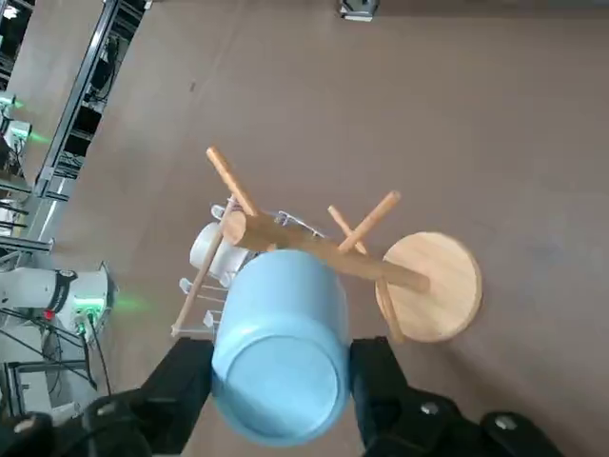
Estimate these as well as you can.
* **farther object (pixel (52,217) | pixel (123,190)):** Pixel (52,217)
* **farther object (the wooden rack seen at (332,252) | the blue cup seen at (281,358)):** The wooden rack
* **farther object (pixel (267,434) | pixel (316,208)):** Pixel (316,208)
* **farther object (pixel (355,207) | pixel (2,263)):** Pixel (2,263)
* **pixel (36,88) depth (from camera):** 258.4 cm
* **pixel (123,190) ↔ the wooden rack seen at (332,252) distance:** 114.1 cm
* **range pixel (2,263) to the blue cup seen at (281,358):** 337.7 cm
